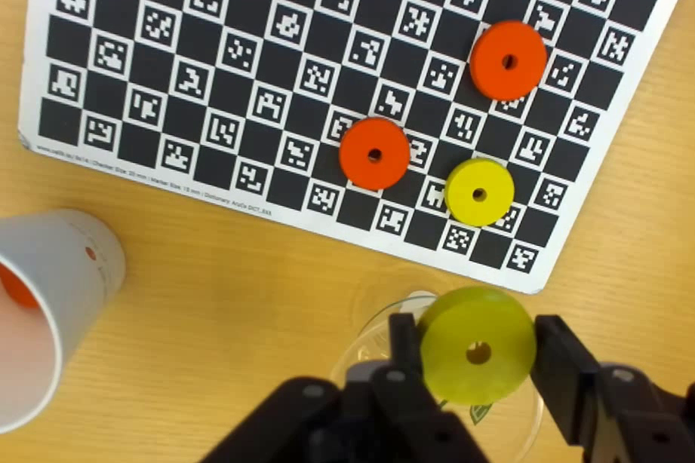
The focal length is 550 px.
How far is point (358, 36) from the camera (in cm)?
27.5
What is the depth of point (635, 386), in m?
0.122
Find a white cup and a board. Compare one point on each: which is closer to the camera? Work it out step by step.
White cup: pixel (69, 252), depth ~ 25.3 cm
Board: pixel (193, 128), depth ~ 28.9 cm
Comparison: 25.3 < 28.9
Closer to the camera: white cup
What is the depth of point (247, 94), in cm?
28.3
